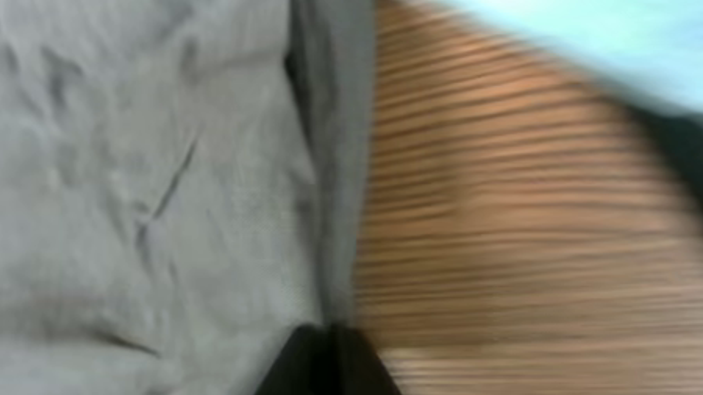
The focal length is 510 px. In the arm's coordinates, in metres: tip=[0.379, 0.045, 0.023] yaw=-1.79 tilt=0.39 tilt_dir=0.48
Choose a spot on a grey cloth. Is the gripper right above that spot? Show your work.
Grey cloth: at (92, 225)
Where the gripper would land: (360, 286)
Gap right in the image ≈ -0.078 m
Gap up in the image ≈ 0.009 m
Image right, in the arm's axes = (cos(yaw), sin(yaw)) = (cos(-1.79), sin(-1.79)) = (-0.217, -0.976)
Image up, in the arm's axes = (-sin(yaw), cos(yaw)) = (0.976, -0.217)
Move = gap right × image right + gap up × image up = -0.078 × (-0.217, -0.976) + 0.009 × (0.976, -0.217) = (0.026, 0.074) m
New position = tip + move = (0.379, 0.045) + (0.026, 0.074) = (0.405, 0.119) m
Distance to move = √(0.026² + 0.074²) = 0.078 m
Lined up (within 0.02 m)? 0.078 ≥ 0.02, so no
